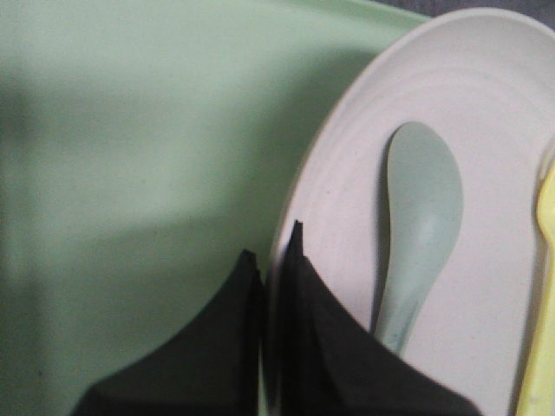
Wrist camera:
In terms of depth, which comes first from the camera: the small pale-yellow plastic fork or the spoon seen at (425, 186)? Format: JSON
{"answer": "spoon"}
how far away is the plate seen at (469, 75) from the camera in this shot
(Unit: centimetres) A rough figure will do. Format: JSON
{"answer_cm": 19}
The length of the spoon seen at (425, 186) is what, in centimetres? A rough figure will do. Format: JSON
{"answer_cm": 8}
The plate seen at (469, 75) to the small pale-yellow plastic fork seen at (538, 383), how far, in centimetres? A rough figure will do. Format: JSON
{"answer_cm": 16}
